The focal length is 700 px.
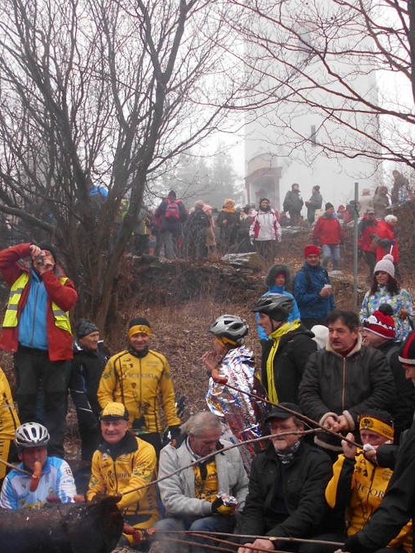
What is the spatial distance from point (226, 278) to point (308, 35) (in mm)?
8783

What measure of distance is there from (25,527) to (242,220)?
15.1m

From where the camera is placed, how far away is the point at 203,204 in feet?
56.8

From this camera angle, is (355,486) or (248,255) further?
(248,255)

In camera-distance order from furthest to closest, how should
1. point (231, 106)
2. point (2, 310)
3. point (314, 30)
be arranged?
point (2, 310)
point (231, 106)
point (314, 30)

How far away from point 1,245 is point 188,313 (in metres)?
4.74

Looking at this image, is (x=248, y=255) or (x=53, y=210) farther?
(x=248, y=255)

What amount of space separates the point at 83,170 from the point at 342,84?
4.31 metres

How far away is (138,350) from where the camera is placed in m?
6.53

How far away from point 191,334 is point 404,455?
27.7ft

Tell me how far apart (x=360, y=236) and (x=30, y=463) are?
39.8 feet

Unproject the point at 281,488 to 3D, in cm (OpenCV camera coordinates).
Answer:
(52, 148, 491)

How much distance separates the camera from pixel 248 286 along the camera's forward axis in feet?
48.2

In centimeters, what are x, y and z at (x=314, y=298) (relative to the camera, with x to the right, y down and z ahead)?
(141, 30, 929)

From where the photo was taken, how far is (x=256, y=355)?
36.2 feet

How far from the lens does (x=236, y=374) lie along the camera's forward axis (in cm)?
596

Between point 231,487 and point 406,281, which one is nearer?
point 231,487

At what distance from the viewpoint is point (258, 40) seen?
652 cm

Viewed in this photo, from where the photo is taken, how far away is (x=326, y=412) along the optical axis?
17.1ft

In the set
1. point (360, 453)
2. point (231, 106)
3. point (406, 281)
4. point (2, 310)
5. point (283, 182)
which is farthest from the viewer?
point (283, 182)

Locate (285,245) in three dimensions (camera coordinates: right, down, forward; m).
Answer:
(2.11, -0.82, 18.98)

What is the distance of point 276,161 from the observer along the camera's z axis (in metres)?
39.6

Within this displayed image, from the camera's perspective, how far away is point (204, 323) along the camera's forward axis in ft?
41.9
